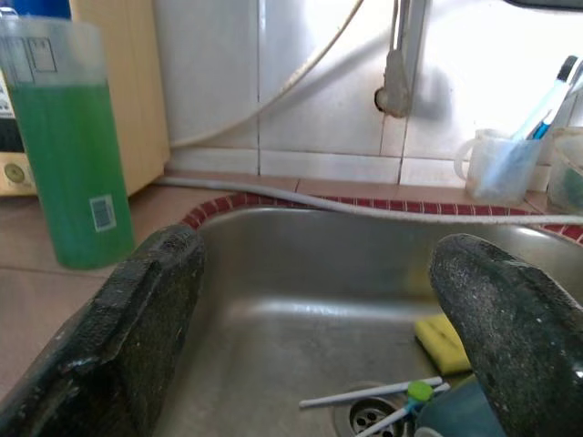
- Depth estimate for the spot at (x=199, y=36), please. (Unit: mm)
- About 448 mm.
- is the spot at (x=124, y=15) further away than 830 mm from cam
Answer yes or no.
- No.
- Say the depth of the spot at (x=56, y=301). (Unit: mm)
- About 250 mm.
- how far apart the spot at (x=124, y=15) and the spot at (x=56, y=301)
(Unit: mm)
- About 273 mm.
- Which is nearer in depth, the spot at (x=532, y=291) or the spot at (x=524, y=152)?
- The spot at (x=532, y=291).
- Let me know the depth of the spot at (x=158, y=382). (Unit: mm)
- About 73 mm.
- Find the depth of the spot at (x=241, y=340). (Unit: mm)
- About 427 mm.
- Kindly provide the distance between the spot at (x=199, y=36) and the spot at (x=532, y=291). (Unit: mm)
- About 476 mm.
